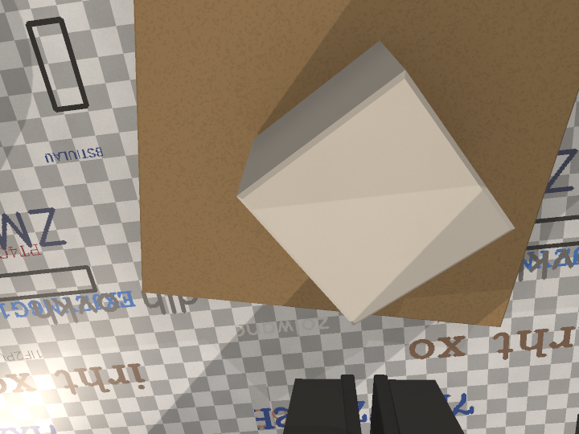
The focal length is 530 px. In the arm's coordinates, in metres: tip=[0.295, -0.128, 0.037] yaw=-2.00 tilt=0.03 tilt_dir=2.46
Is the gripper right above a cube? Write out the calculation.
Cube: pixel (368, 188)
Spot straight below the gripper: (340, 226)
Gap right in the image: about 0.007 m
Gap up in the image: about 0.012 m
Image right, in the arm's axes = (cos(yaw), sin(yaw)) = (cos(-2.00), sin(-2.00)) = (-0.416, -0.909)
Image up, in the arm's axes = (-sin(yaw), cos(yaw)) = (0.909, -0.416)
Move = gap right * image right + gap up * image up = 0.007 * (-0.416, -0.909) + 0.012 * (0.909, -0.416) = (0.008, -0.011) m
New position = tip + move = (0.295, -0.128) + (0.008, -0.011) = (0.303, -0.139) m
Length of the move = sqrt(0.008^2 + (-0.011)^2) = 0.014 m
Lined up (within 0.02 m)? 0.014 < 0.02, so yes
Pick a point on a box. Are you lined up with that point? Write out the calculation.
Box: pixel (283, 58)
Spot straight below the gripper: (340, 226)
Gap right in the image: about -0.018 m
Gap up in the image: about 0.038 m
Image right, in the arm's axes = (cos(yaw), sin(yaw)) = (cos(-2.00), sin(-2.00)) = (-0.416, -0.909)
Image up, in the arm's axes = (-sin(yaw), cos(yaw)) = (0.909, -0.416)
Move = gap right * image right + gap up * image up = -0.018 * (-0.416, -0.909) + 0.038 * (0.909, -0.416) = (0.042, 0.001) m
New position = tip + move = (0.295, -0.128) + (0.042, 0.001) = (0.337, -0.127) m
Length of the move = sqrt(0.042^2 + 0.001^2) = 0.042 m
Lined up (within 0.02 m)? 0.042 >= 0.02, so no
